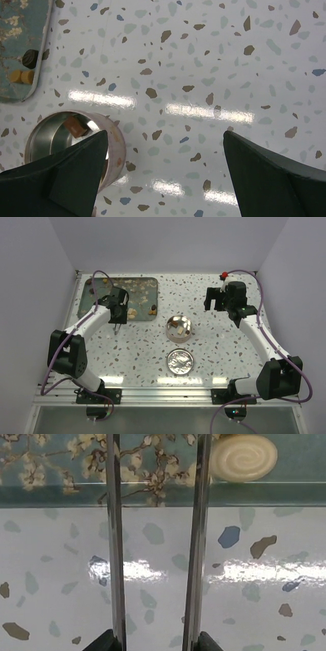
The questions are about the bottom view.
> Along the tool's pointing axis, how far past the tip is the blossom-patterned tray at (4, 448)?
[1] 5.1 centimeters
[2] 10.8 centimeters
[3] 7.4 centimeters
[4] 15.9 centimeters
2
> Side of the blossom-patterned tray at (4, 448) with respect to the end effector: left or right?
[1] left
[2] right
1
